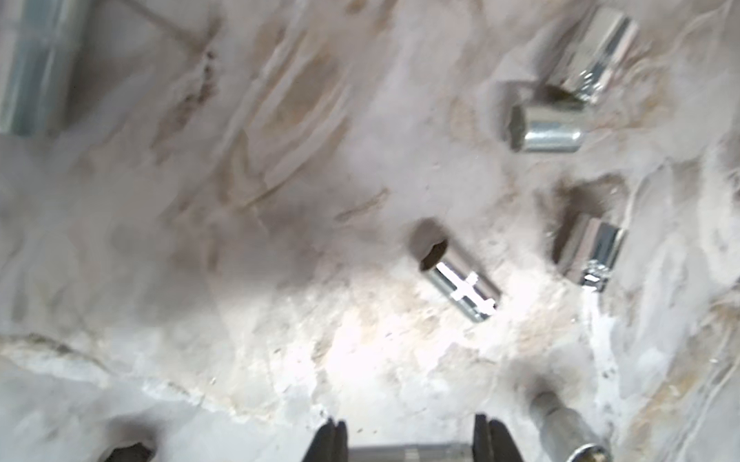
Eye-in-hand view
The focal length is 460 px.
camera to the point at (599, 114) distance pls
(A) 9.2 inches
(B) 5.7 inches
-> (B)
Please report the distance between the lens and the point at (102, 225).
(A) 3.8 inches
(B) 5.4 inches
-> (B)
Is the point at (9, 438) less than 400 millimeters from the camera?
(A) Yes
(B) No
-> (A)
